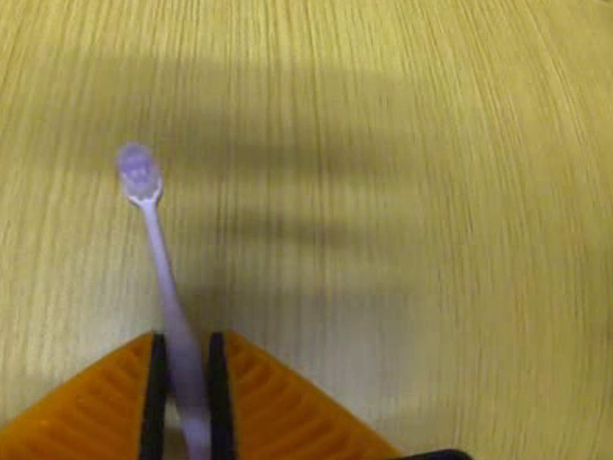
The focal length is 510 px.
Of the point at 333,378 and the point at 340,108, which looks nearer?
the point at 333,378

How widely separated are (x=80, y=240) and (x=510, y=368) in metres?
0.178

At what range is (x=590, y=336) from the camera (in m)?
0.202

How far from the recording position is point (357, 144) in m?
0.193

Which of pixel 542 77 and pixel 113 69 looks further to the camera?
pixel 542 77

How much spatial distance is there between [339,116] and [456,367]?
0.404 ft

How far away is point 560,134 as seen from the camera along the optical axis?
222 mm

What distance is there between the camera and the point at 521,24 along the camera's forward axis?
0.776ft

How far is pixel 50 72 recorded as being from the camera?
16.9 cm

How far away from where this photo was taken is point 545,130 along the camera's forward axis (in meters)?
0.220

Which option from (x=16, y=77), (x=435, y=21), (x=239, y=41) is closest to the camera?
(x=16, y=77)

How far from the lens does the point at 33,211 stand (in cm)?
15.7

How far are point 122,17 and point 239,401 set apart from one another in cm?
17.6

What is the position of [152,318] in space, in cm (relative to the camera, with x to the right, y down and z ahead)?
(-5.1, 3.6, 16.0)

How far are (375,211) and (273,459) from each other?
0.377 feet

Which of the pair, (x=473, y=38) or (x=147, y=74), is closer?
(x=147, y=74)

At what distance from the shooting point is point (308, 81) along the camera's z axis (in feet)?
0.637

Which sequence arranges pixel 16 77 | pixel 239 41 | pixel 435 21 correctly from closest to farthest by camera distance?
pixel 16 77
pixel 239 41
pixel 435 21

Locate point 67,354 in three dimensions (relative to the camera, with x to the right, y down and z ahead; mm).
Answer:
(-77, 52, 150)

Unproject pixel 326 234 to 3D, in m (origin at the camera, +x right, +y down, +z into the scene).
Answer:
(0.008, 0.002, 0.182)

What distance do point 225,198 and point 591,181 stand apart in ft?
0.594

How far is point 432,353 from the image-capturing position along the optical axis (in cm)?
18.2

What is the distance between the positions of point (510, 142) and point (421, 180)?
0.055 metres
